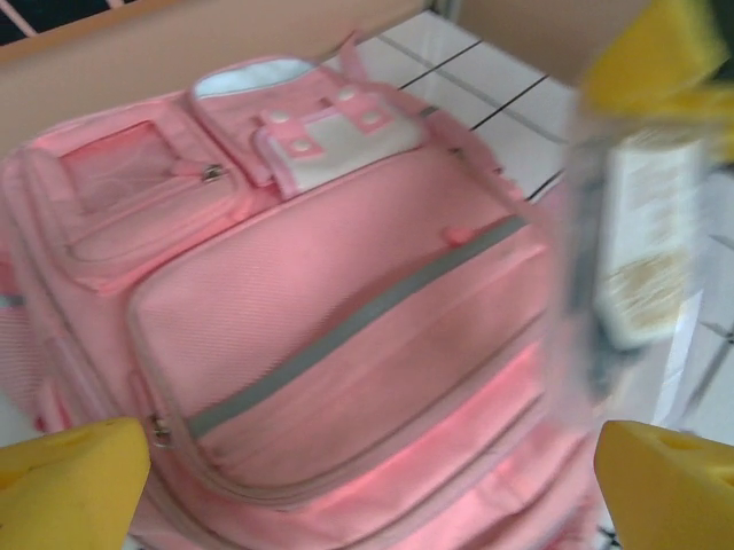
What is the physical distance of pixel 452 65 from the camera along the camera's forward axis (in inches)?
21.76

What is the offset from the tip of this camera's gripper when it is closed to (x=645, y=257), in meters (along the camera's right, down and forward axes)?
(0.086, -0.041, 0.046)

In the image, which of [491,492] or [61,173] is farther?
[61,173]

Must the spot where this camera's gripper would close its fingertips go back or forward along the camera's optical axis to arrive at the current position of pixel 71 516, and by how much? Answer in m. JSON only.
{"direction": "back", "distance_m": 0.022}

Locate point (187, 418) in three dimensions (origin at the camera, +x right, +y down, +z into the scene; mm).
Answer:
(-79, 63, 201)

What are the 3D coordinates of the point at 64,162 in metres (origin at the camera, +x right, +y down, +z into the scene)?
(-0.209, -0.081, 0.313)

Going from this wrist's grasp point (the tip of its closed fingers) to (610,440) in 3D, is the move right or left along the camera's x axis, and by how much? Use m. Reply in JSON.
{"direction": "right", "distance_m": 0.048}

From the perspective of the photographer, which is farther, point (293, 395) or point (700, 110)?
point (293, 395)

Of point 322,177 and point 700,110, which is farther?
point 322,177

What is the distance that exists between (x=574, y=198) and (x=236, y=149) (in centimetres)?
23.0

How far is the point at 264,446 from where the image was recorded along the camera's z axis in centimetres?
19.6

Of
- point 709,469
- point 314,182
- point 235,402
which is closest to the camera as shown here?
point 709,469

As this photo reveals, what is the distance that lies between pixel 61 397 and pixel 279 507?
12.8 cm

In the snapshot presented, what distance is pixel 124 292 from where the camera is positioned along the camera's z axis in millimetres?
256

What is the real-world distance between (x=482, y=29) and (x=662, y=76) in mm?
579

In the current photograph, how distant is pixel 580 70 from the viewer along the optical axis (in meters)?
0.567

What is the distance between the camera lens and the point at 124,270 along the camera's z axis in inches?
10.27

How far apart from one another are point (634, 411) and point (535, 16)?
0.595 meters

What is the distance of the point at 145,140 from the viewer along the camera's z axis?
1.074 ft

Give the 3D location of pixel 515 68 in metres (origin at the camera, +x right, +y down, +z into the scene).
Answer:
(0.186, -0.259, 0.557)

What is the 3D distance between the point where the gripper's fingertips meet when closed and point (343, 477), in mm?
108

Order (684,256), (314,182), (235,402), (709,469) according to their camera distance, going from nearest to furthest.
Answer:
(709,469) < (684,256) < (235,402) < (314,182)

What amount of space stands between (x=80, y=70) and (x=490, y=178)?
0.358 meters

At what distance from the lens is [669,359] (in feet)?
0.447

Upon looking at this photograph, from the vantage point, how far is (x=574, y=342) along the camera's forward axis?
148mm

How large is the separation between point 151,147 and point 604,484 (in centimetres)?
33.2

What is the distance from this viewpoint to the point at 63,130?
33.1 cm
